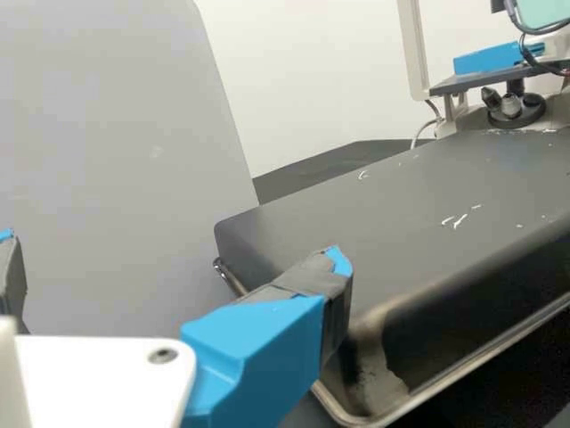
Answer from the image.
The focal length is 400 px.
Tell me the distance from the viewpoint to the surface at [513, 75].
53.3 cm
What distance is the black metal tray seen at [427, 240] from the camera at?
26.0 cm
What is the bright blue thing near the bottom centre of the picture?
It is a blue gripper finger with dark grey tape wrapped around its tip.
What distance is the surface at [363, 28] from the camera at?
116.9 cm
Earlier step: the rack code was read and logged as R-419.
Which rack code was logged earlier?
R-419
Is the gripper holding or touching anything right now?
The gripper doesn't appear to be holding anything, though one finger is right by the dark metal object and may be touching it.
In three-dimensional space, how far apart are the black metal tray seen at [427, 240] and the surface at [17, 184]?
35.2 cm
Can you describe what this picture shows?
A blue gripper finger with a taped tip is next to a dark, worn metal tray-like object with a rim, with a plain grey panel on the left and some equipment at the upper right.
